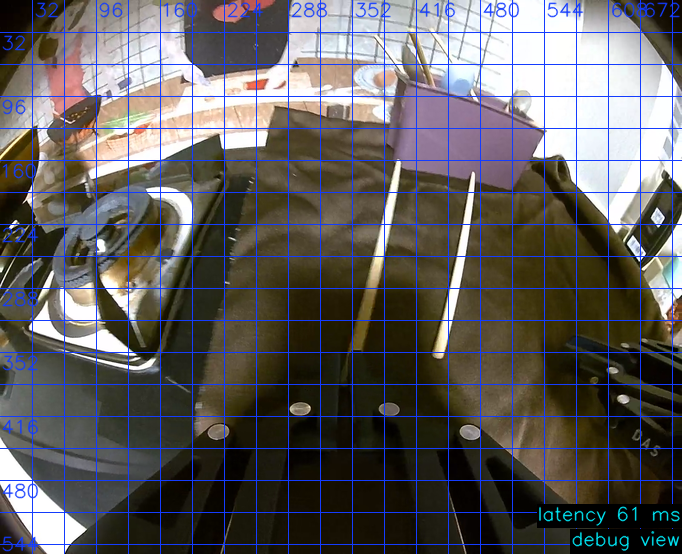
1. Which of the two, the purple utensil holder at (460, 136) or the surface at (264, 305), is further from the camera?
purple utensil holder at (460, 136)
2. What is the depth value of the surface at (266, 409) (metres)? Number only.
0.113
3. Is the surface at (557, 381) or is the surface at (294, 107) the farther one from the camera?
surface at (294, 107)
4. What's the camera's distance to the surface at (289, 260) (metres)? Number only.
0.168
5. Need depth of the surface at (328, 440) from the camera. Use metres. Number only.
0.067
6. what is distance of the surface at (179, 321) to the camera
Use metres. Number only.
0.141
